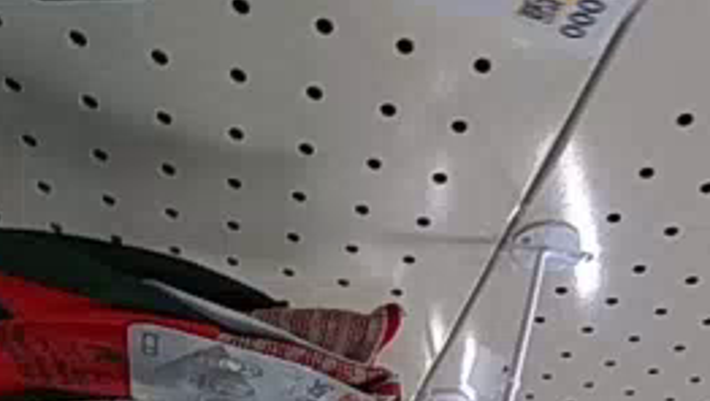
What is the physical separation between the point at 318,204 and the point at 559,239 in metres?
0.11

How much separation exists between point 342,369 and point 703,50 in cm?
16.4

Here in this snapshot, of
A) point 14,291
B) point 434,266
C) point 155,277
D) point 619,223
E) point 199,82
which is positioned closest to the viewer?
point 14,291

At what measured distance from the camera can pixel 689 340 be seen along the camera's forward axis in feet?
1.02

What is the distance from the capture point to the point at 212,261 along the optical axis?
31.4 centimetres

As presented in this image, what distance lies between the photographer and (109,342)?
0.20 metres

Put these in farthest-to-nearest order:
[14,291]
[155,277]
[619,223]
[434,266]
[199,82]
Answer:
[434,266] → [619,223] → [199,82] → [155,277] → [14,291]

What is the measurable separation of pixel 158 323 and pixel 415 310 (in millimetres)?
176

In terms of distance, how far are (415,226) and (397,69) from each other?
0.280 ft

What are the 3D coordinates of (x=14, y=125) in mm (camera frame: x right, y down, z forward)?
(-141, -31, 264)

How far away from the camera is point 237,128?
0.812 feet

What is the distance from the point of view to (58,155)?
0.27 m

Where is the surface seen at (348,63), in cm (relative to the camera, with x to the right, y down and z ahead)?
(-0.2, -5.0, 21.9)

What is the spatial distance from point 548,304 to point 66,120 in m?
0.24

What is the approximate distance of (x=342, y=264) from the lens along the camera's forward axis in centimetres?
30.2

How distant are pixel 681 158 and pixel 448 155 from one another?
3.76 inches

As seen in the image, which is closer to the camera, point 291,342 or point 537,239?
point 291,342

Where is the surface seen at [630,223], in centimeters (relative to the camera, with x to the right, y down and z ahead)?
(12.5, 1.1, 25.4)

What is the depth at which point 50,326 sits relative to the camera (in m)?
0.19

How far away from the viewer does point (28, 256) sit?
0.549 feet

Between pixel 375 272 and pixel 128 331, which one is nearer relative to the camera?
pixel 128 331

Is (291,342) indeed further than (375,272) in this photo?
No

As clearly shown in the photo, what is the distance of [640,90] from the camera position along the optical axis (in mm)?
207
